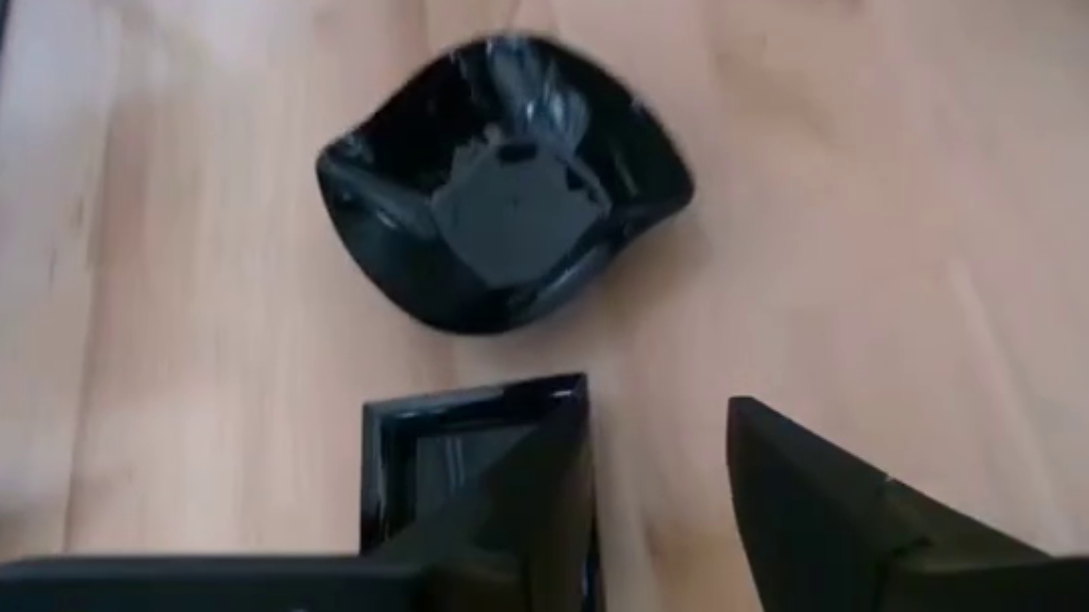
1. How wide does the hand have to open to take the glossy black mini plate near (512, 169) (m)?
0.086 m.
